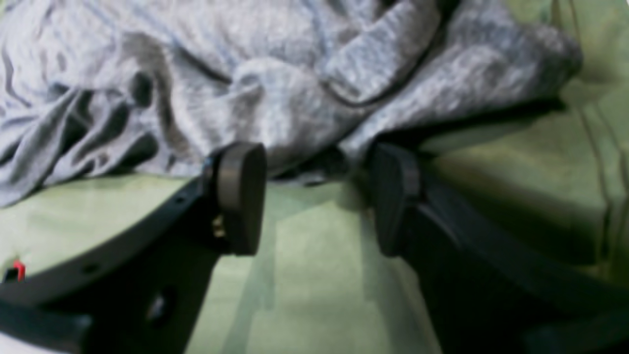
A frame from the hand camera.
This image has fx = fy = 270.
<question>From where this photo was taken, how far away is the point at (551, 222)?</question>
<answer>roughly 11.7 centimeters</answer>
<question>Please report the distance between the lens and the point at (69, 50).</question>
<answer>roughly 25.0 centimeters</answer>
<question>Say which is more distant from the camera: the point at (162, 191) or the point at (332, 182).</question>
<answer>the point at (162, 191)</answer>
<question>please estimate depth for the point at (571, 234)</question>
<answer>roughly 11.5 centimeters</answer>
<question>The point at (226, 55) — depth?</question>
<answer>roughly 17.0 centimeters</answer>
